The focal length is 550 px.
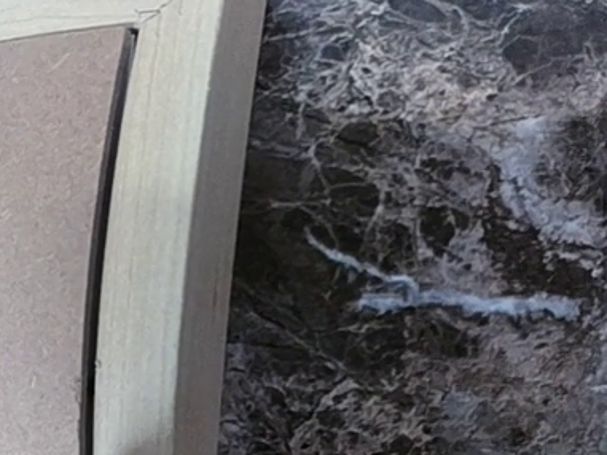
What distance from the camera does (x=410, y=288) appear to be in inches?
4.41

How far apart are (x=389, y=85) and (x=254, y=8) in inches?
1.42

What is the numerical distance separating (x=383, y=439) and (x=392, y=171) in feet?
0.190

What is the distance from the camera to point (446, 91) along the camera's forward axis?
114 mm

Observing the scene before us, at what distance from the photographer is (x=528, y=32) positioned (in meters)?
0.110

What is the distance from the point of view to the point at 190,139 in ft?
0.345

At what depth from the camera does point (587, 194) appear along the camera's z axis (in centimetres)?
10.5

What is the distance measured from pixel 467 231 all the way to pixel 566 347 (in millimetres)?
33

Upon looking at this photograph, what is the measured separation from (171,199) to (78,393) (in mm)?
45

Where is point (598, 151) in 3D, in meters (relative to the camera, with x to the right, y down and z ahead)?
(0.063, -0.016, 0.105)

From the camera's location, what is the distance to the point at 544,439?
0.336ft

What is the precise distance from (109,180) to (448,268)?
0.072 m

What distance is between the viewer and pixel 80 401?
104mm

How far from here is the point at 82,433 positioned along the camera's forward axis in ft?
0.338

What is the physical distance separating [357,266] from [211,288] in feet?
0.102

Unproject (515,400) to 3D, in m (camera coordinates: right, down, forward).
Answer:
(0.044, 0.036, 0.105)

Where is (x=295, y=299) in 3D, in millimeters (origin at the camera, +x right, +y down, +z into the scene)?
(-2, 16, 117)

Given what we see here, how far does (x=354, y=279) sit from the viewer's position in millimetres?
115
